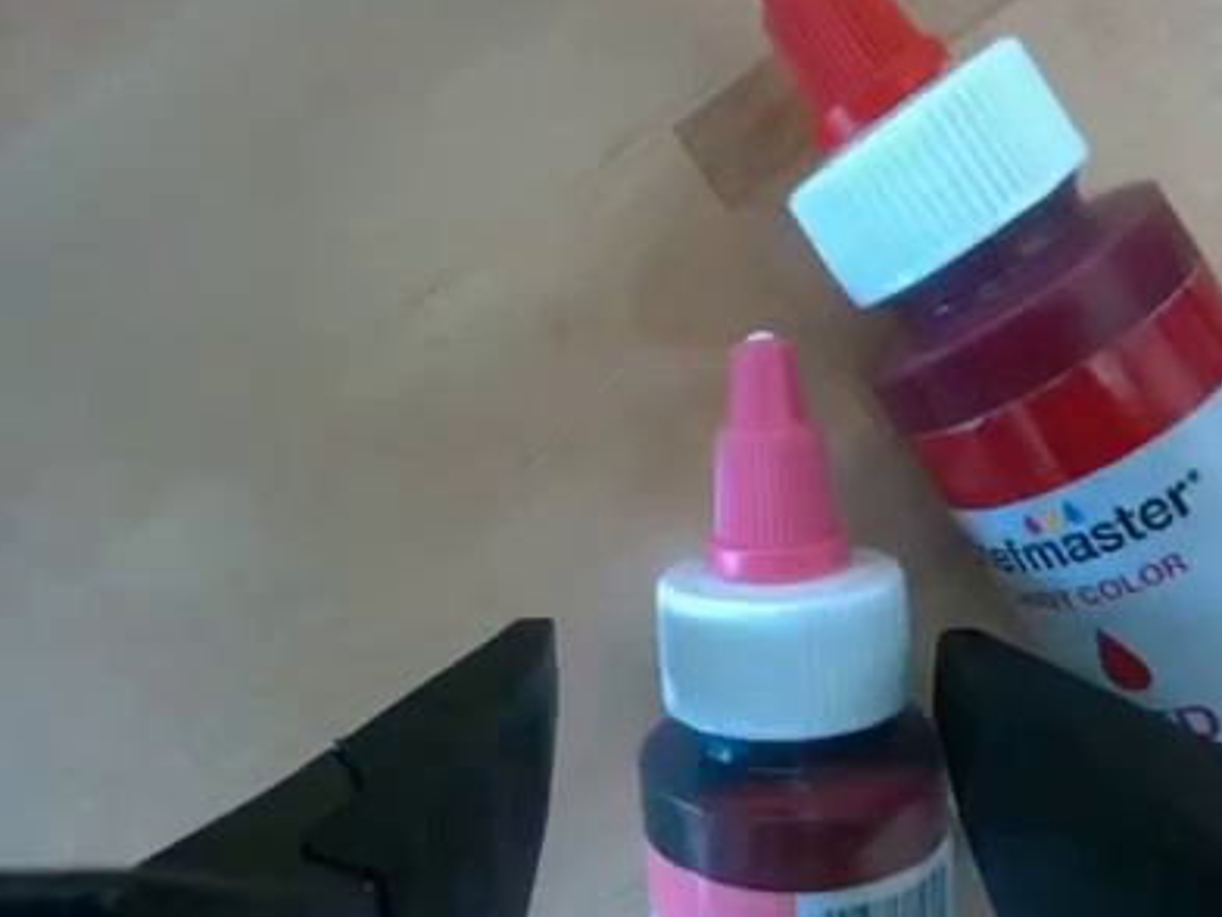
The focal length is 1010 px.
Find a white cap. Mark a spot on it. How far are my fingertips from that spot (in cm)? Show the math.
Where the fingertips would meet: at (751, 666), depth ≈ 11.0 cm
White cap: at (977, 148), depth ≈ 9.2 cm
Ahead = object depth − fingertip depth = 9.2 − 11.0 = -1.8 cm
Right of the fingertips ≈ 1.9 cm
Down from the fingertips ≈ -5.0 cm
Total distance = √(ahead² + right² + down²) = √((-1.8)² + 1.9² + (-5.0)²) = 5.6 cm
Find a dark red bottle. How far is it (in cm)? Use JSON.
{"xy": [796, 818], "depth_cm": 9.7}
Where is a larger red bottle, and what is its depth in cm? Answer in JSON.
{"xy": [1089, 403], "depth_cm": 9.3}
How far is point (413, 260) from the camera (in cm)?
12.0
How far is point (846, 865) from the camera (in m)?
0.097
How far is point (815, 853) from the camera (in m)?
0.097
